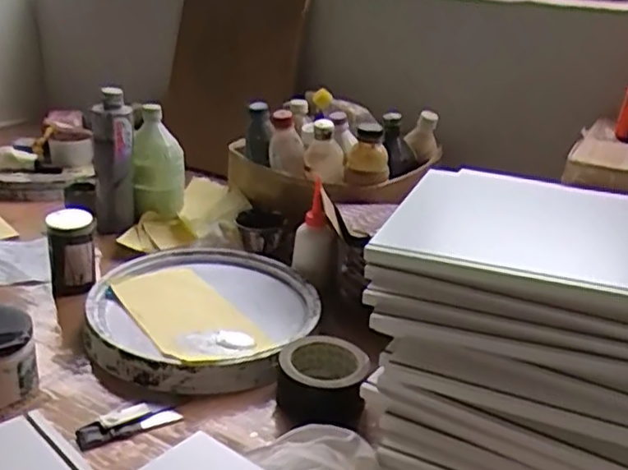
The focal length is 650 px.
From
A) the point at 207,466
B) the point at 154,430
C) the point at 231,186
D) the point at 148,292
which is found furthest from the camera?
the point at 231,186

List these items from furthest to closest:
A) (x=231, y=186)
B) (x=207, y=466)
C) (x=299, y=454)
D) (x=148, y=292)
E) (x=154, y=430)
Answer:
(x=231, y=186) → (x=148, y=292) → (x=154, y=430) → (x=299, y=454) → (x=207, y=466)

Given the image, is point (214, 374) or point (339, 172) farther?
point (339, 172)

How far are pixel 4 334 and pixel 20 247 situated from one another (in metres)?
0.284

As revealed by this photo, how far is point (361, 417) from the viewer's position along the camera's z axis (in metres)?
0.662

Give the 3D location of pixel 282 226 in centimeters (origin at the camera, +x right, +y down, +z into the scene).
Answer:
(-4.5, -1.2, 92.9)

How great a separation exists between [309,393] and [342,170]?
1.255 feet

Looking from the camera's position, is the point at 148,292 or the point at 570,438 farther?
the point at 148,292

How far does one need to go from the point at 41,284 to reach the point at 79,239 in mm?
94

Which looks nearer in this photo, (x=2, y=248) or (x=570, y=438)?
(x=570, y=438)

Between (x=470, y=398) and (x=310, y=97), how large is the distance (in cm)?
57.2

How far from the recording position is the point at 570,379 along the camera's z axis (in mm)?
587

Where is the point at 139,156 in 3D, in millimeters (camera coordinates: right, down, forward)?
(-242, -109, 897)

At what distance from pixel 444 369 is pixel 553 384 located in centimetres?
9.8

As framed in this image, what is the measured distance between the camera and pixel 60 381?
2.272 feet

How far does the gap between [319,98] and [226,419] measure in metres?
0.540

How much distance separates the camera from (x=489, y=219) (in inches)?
32.32

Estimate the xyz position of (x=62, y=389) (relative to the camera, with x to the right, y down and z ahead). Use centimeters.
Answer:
(-26.5, 16.3, 68.3)

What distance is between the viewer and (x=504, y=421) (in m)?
0.590

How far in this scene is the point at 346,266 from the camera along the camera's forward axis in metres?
0.826

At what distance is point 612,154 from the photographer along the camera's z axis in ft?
2.627

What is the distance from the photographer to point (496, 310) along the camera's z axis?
1.965 ft

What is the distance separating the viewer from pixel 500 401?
1.951 ft
